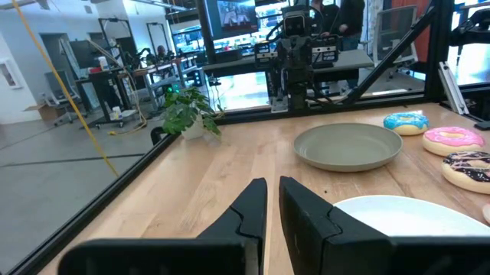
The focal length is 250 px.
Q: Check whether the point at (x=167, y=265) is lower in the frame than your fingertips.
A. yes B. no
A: A
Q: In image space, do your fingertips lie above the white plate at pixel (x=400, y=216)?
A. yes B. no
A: A
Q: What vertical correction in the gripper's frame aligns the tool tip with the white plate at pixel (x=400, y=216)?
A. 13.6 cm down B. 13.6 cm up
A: A
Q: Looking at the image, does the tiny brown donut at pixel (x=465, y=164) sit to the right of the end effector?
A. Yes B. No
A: A
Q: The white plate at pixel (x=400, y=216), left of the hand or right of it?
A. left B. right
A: B
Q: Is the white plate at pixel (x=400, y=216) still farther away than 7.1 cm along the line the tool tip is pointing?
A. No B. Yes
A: B
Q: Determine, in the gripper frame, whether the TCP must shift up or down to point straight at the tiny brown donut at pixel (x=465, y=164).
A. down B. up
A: A
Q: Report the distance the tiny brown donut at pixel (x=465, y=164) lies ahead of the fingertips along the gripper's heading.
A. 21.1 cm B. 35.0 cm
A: A
